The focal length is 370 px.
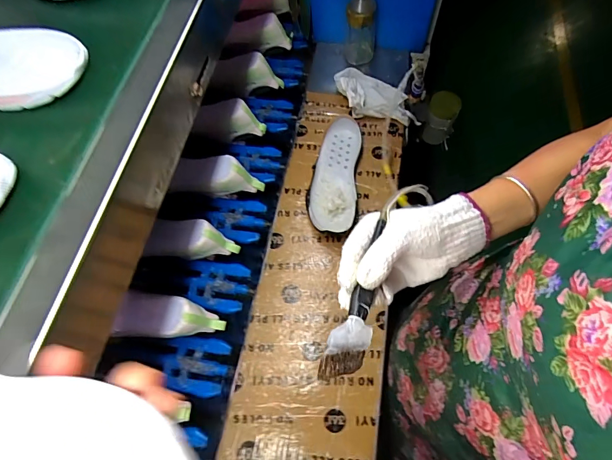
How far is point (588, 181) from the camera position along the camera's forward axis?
0.246m

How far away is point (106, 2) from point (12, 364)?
401 mm

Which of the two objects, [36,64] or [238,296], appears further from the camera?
[238,296]

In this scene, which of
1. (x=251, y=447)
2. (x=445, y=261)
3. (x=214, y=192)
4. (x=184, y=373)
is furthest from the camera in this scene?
(x=214, y=192)

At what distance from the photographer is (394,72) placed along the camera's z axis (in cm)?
82.1

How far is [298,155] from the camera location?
2.556 feet

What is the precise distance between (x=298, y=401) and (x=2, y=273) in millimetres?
439

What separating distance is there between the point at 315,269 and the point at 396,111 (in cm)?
37.0

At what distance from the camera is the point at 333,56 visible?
880 millimetres

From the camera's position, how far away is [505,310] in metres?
0.317

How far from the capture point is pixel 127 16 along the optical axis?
0.466 meters

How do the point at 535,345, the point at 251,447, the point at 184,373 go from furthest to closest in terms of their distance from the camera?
the point at 184,373
the point at 251,447
the point at 535,345

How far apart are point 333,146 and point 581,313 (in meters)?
0.597

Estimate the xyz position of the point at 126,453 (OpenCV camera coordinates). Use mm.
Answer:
(-88, 110, 198)

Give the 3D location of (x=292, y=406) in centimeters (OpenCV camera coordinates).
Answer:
(-1.9, 27.6, 60.4)

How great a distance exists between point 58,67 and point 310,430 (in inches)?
22.23

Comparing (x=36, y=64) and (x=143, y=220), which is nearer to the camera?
(x=36, y=64)

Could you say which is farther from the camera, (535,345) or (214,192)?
(214,192)

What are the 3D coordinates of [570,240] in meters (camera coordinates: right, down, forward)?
(0.177, 0.007, 0.238)

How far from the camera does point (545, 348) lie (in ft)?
0.770

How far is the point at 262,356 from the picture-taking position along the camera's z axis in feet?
2.072

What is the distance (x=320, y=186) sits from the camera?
728 millimetres

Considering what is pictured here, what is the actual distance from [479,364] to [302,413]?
12.67 inches
